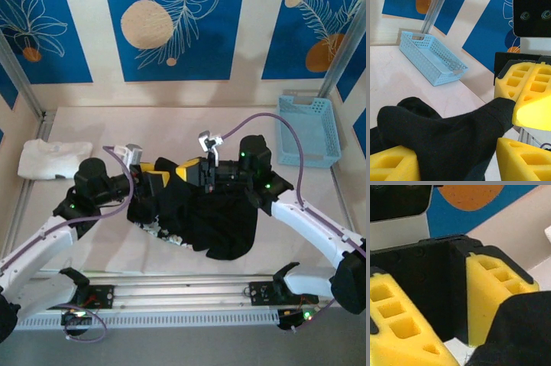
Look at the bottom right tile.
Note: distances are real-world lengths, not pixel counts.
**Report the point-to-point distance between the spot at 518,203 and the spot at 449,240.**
The distance is about 21.6 inches.

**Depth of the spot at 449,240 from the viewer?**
Around 7.4 inches.

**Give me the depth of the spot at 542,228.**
Roughly 28.9 inches from the viewpoint.

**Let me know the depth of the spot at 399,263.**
6.7 inches or so.

